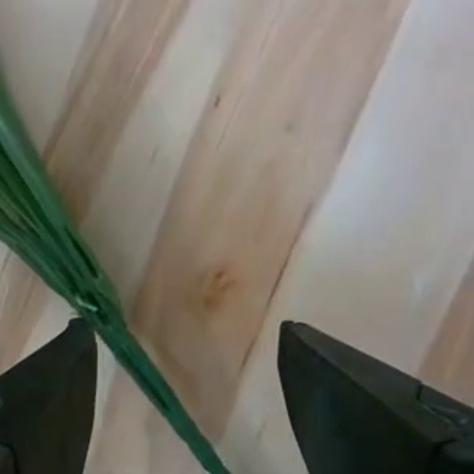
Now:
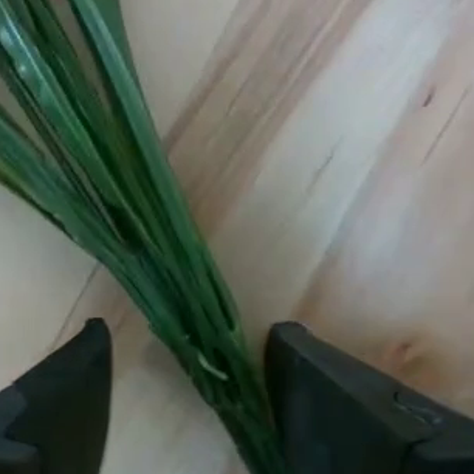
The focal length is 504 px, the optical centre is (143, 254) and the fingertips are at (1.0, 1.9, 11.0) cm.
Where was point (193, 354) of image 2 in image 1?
[73, 297]
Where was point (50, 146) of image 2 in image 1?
out of view
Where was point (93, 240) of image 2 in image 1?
out of view
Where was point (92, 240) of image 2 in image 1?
out of view
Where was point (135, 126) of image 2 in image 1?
[10, 154]
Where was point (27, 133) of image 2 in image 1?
out of view
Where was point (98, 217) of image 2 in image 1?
[0, 215]
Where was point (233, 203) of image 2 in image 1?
[96, 189]
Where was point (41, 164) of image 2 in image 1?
out of view
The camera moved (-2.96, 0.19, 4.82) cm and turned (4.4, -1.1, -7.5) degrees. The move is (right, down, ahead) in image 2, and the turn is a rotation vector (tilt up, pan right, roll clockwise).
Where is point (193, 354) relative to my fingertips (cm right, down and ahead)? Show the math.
Match in image 1: (73, 297)
Lens distortion: small
With the camera's turn undone = (73, 297) rotated by (-4.4, 1.1, 7.5) degrees = (75, 327)
Shift in x = 75 - 193 = -118 px
Pixels from centre = 75 - 143 = -68 px
Depth = (focal length × move right - pixels from centre × move ahead) / shift = (504 × (-2.96) - (-68) × 4.82) / (-118) = (-1491.84 - (-327.76)) / (-118) = -1164.08 / (-118) = 9.9 cm
Right of the camera = (x - centre x) × depth / focal length = (193 - 143) × 9.9 / 504 = 1.0 cm
Down from the camera = (y - centre y) × depth / focal length = (354 - 254) × 9.9 / 504 = 2.0 cm
Offset = (right, down, depth) - fingertips = (1.0, 2.0, 9.9) - (1.0, 1.9, 11.0) = (0.0, 0.1, -1.1) cm
If I closed now, would that point be between the fingertips? yes
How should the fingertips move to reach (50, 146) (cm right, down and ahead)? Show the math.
Match in image 1: out of view, so can't triangulate
Depth ≈ 10.3 cm
Right of the camera = (x - centre x) × depth / focal length = (50 - 143) × 10.3 / 504 = -1.9 cm
Down from the camera = (y - centre y) × depth / focal length = (146 - 254) × 10.3 / 504 = -2.2 cm
Offset = (right, down, depth) - fingertips = (-1.9, -2.2, 10.3) - (1.0, 1.9, 11.0) = (-2.9, -4.1, -0.7) cm
If I closed now, would that point be between the fingertips? no
